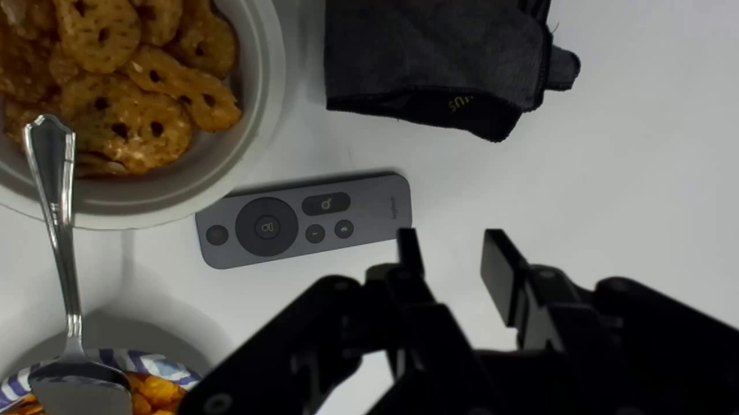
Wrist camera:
Measured along its longest side, the remote control is about 14.0cm.
Width-wise, the remote control comes in at 4.5cm.
